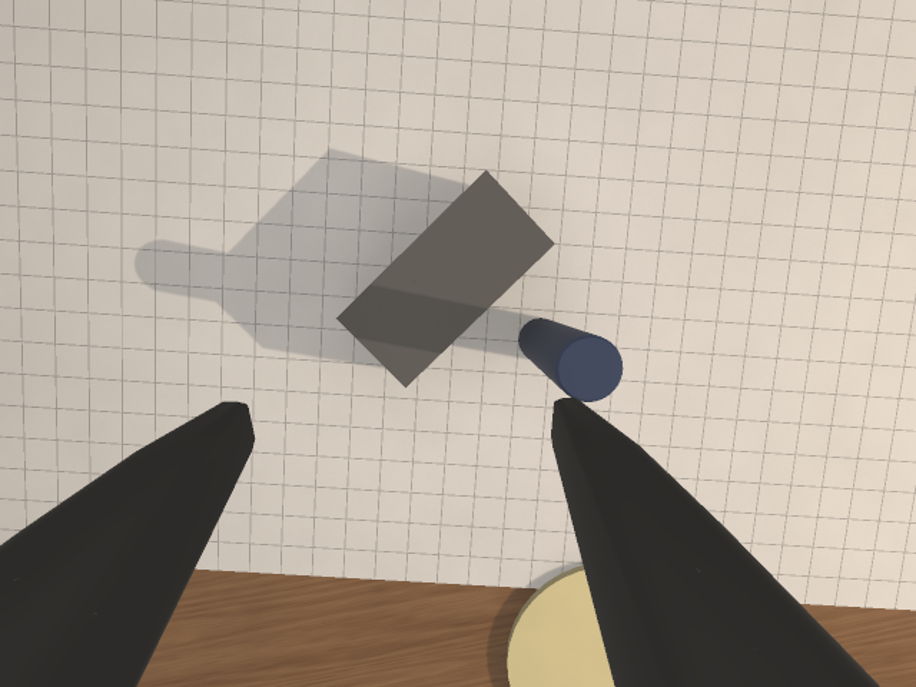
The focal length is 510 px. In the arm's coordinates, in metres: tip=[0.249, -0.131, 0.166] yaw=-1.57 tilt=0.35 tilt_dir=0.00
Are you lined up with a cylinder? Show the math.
Cylinder: pixel (573, 358)
Where the gripper would land: (426, 355)
Error right in the image ~ 0.044 m
Error up in the image ~ 0.005 m
Image right, in the arm's axes = (cos(yaw), sin(yaw)) = (cos(-1.57), sin(-1.57)) = (0.001, -1.000)
Image up, in the arm's axes = (-sin(yaw), cos(yaw)) = (1.000, 0.001)
Move = error right * image right + error up * image up = 0.044 * (0.001, -1.000) + 0.005 * (1.000, 0.001) = (0.005, -0.044) m
Target = tip + move = (0.249, -0.131) + (0.005, -0.044) = (0.254, -0.175) m
Length of the move = sqrt(0.005**2 + (-0.044)**2) = 0.044 m
Lined up (within 0.02 m)? 0.044 >= 0.02, so no
